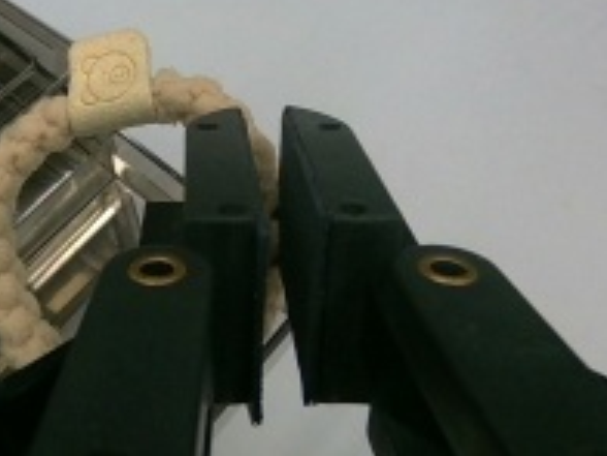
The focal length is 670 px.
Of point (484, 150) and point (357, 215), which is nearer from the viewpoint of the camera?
point (357, 215)

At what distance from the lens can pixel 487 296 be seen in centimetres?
7.5

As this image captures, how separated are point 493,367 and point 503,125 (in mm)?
242

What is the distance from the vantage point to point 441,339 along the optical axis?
2.69 inches

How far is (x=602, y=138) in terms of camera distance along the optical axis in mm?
293

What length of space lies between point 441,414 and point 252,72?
0.245 metres

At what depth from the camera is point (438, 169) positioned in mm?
279

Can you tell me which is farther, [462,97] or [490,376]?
[462,97]

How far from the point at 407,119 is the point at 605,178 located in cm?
8.0

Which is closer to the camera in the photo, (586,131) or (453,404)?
(453,404)

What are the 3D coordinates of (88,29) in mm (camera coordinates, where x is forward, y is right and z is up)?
(297, -100, 92)

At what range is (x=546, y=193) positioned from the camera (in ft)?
0.911

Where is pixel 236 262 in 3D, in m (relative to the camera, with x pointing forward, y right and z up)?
(0.084, -0.009, -0.004)

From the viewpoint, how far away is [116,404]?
0.188 ft

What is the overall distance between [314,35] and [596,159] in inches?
5.07

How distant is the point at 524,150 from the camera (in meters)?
0.286

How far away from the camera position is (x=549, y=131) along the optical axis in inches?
11.49

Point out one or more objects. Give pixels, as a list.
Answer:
- cream braided bracelet (7, 221)
- small square charm (109, 82)
